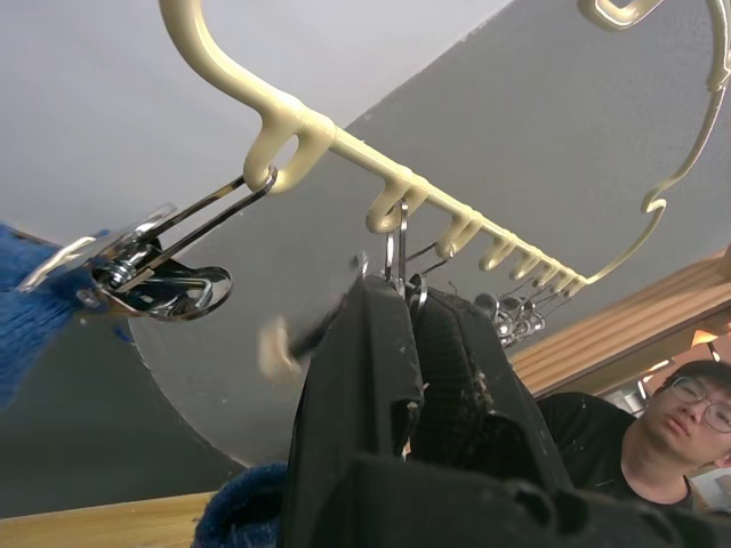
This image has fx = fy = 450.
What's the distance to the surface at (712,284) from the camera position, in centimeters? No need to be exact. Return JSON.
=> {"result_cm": 56}
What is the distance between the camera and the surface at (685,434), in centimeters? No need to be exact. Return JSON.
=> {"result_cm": 76}
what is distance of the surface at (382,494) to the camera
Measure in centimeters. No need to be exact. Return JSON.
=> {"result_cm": 5}
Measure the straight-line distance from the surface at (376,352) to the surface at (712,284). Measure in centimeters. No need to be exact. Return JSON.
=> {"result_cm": 66}
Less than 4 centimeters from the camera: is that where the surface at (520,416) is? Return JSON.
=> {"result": false}
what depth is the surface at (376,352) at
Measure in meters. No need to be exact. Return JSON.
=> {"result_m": 0.07}
